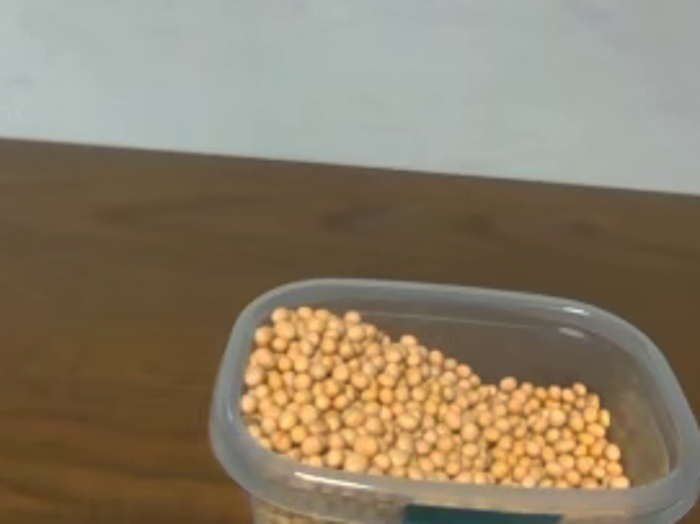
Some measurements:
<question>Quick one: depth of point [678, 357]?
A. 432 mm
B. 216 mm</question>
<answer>A.</answer>
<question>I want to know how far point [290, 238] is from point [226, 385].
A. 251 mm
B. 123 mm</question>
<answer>A.</answer>
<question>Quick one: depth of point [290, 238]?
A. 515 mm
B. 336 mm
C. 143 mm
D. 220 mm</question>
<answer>A.</answer>
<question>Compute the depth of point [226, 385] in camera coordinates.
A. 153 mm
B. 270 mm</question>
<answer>B.</answer>
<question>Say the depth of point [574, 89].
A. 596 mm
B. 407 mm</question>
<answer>A.</answer>
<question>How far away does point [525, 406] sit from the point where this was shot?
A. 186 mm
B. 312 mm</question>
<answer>B.</answer>
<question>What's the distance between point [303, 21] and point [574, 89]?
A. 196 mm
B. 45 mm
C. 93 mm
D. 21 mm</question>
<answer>A.</answer>
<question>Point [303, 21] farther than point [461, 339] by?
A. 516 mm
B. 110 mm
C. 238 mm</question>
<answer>C.</answer>
